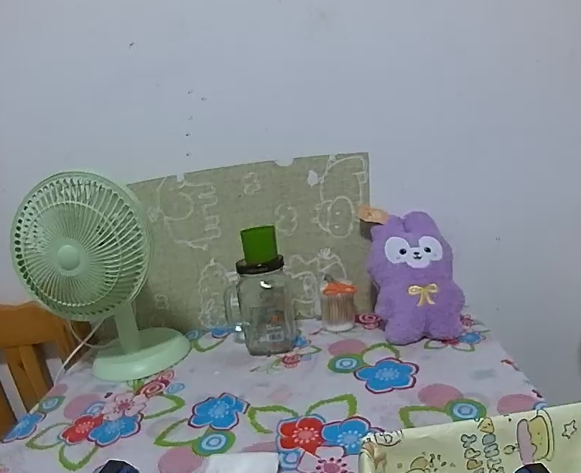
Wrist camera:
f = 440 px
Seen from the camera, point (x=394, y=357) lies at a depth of 58.3 centimeters.
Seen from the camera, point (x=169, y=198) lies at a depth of 76.3 centimeters.
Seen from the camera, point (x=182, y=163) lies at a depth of 75.1 centimeters.
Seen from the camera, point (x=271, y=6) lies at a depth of 69.6 centimeters.
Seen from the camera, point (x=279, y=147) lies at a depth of 73.9 centimeters.
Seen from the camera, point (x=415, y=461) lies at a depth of 26.6 centimeters.
